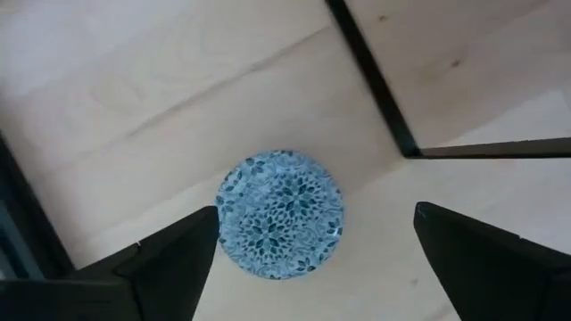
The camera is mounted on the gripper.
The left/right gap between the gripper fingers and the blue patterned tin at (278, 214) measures 1.5cm left.
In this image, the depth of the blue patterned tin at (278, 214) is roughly 14.0cm.
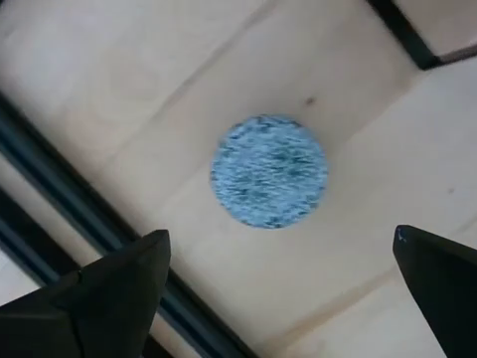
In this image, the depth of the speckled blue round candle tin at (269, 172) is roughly 17.0cm.
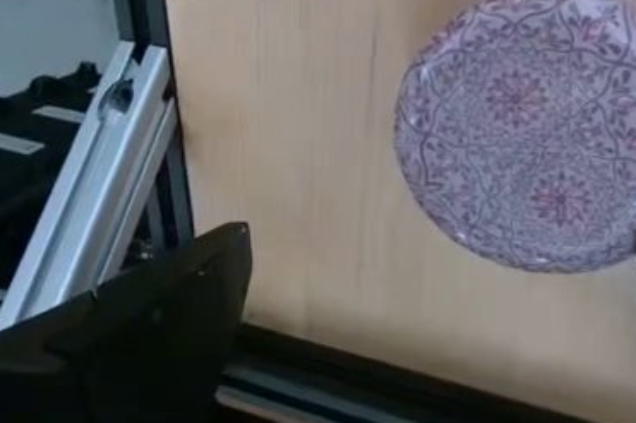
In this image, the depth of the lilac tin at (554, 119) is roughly 10.3cm.
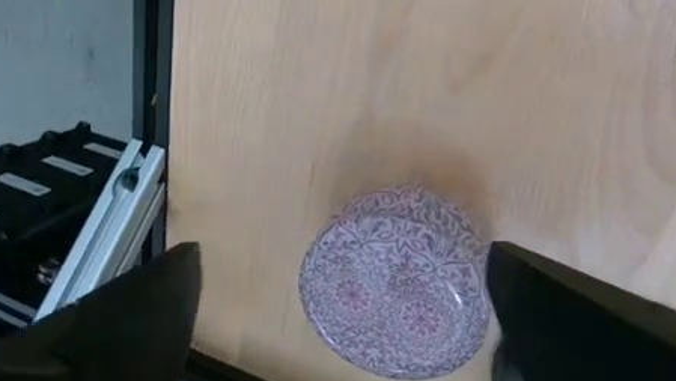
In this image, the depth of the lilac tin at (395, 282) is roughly 14.9cm.
